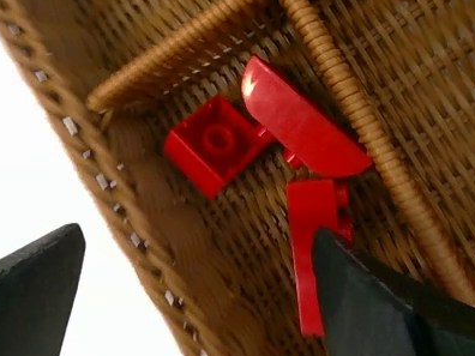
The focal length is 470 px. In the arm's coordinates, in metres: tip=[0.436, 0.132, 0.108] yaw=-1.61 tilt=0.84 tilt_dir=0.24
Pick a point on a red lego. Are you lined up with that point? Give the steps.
Red lego: pixel (211, 145)
Going straight down, the gripper lands at: (252, 205)
Offset right in the image ≈ -0.014 m
Offset up in the image ≈ 0.029 m
Image right, in the arm's axes = (cos(yaw), sin(yaw)) = (cos(-1.61), sin(-1.61)) = (-0.039, -0.999)
Image up, in the arm's axes = (-sin(yaw), cos(yaw)) = (0.999, -0.039)
Move = offset right × image right + offset up × image up = -0.014 × (-0.039, -0.999) + 0.029 × (0.999, -0.039) = (0.030, 0.013) m
Goal = tip + move = (0.436, 0.132) + (0.030, 0.013) = (0.466, 0.145) m
Length of the move = √(0.030² + 0.013²) = 0.033 m
Lined up (within 0.02 m)? 0.033 ≥ 0.02, so no
